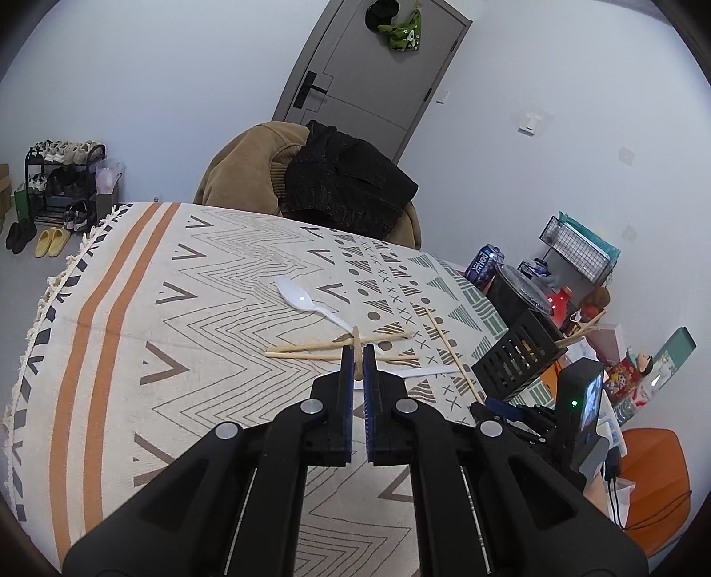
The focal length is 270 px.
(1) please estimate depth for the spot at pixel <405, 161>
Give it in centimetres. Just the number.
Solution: 169.0
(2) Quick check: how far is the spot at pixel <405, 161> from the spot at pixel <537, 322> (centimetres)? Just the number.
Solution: 165.6
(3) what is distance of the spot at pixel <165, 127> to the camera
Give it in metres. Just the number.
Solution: 1.069
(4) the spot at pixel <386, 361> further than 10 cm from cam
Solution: yes
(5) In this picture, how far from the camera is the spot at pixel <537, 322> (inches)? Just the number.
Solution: 11.3
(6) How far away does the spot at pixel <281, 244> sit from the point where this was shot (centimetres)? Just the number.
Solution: 40.1
